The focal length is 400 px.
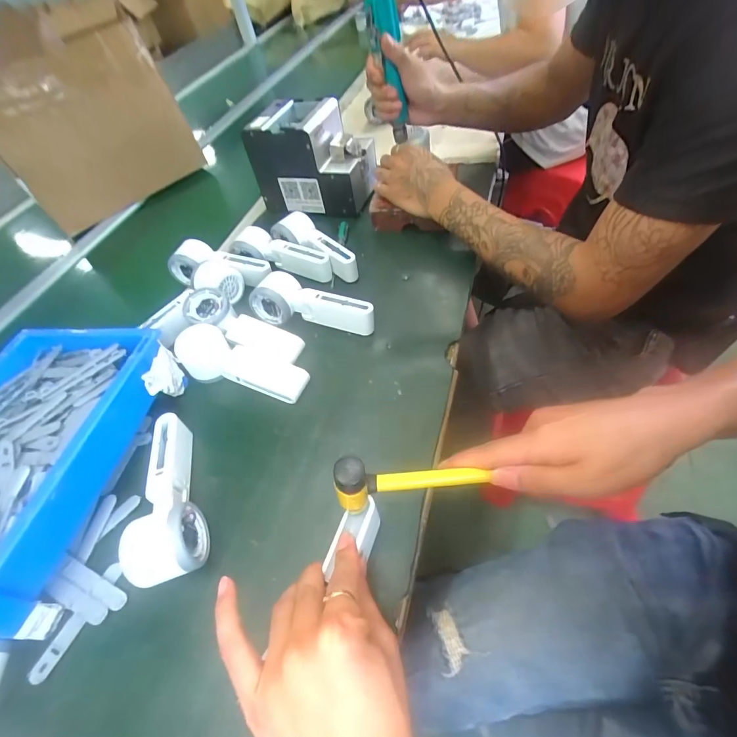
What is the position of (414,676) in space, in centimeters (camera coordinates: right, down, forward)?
(4.4, 29.3, 37.7)

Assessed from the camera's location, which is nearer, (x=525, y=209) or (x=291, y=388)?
(x=291, y=388)

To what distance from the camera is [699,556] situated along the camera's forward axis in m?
0.38

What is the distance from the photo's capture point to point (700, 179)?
338 mm

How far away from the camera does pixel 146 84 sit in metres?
0.74

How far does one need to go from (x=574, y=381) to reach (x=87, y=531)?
681 mm

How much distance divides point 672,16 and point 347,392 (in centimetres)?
47.7

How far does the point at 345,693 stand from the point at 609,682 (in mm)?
291

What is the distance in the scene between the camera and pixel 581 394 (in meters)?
0.65

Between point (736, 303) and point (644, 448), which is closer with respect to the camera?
point (644, 448)

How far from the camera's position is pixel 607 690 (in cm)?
35.8

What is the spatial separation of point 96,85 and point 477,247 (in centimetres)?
73.0

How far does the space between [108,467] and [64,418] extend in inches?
2.68

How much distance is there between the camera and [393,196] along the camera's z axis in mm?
614

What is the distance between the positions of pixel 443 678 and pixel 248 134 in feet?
2.47

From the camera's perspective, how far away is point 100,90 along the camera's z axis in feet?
2.31

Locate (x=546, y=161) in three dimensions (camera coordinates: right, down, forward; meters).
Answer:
(0.545, -0.635, 1.211)

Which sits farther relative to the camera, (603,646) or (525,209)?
(525,209)

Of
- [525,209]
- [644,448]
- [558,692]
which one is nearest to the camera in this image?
[644,448]

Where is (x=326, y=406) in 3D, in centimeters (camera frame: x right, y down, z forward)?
(-4.8, 4.4, 45.2)

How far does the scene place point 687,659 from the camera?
0.34 metres

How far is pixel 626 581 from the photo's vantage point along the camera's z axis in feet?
1.23

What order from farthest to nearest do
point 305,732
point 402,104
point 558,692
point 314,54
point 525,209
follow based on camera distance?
point 314,54
point 525,209
point 402,104
point 558,692
point 305,732
